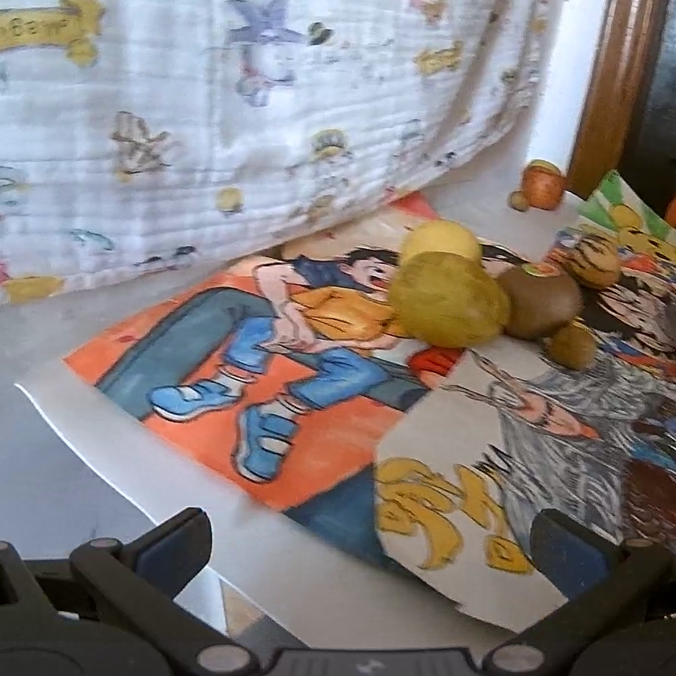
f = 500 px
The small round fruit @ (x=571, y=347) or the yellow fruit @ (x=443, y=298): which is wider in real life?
The yellow fruit
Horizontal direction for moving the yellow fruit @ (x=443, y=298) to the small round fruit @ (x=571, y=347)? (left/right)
Right
